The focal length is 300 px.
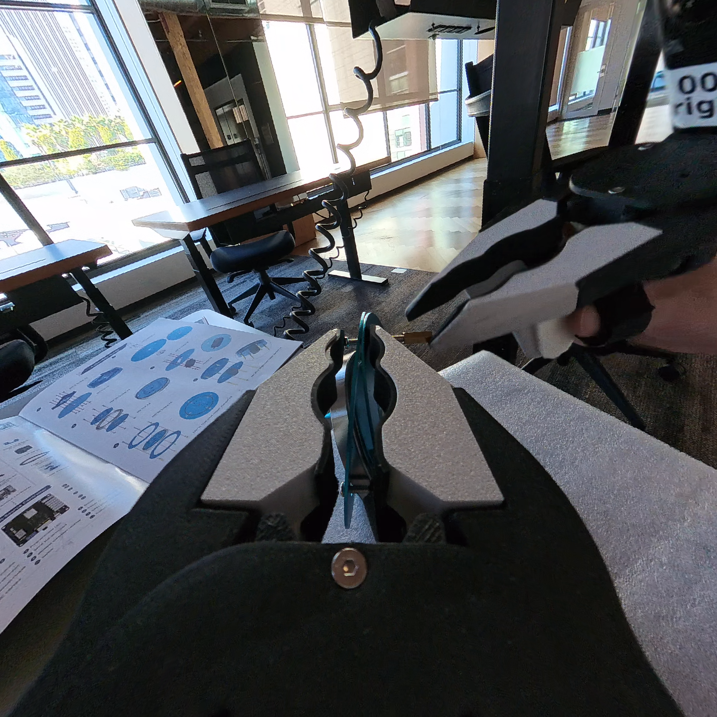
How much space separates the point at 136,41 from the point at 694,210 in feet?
11.347

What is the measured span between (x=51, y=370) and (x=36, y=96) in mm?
1988

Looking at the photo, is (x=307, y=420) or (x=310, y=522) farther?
(x=310, y=522)

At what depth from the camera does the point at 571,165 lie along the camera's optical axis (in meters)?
0.892

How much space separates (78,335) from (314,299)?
2.011 m

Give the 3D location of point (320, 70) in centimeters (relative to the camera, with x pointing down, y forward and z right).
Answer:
(-342.1, 356.7, -45.4)

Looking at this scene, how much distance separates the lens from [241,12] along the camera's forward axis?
7.866ft

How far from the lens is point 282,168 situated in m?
3.117

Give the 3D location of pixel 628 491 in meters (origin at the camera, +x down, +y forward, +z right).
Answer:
(0.076, 0.172, 0.154)

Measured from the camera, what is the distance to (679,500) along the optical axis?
16.3cm

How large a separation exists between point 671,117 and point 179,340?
50.7cm

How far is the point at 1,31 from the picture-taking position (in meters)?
1.995

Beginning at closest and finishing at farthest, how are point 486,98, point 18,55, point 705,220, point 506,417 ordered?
point 705,220, point 506,417, point 486,98, point 18,55

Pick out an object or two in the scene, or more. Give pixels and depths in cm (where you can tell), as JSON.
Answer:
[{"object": "open instruction booklet", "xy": [136, 388], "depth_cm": 35.5}, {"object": "brass standoff", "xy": [417, 338], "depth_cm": 15.9}, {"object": "blue round plate assembly", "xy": [359, 407], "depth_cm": 13.4}, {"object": "black stool", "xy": [252, 252], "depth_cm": 180.6}, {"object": "coiled cable", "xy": [310, 279]}]

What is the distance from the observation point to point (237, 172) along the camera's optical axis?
6.360ft

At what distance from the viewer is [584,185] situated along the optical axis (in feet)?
0.516

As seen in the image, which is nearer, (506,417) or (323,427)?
(323,427)

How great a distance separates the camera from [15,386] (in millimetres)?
1126
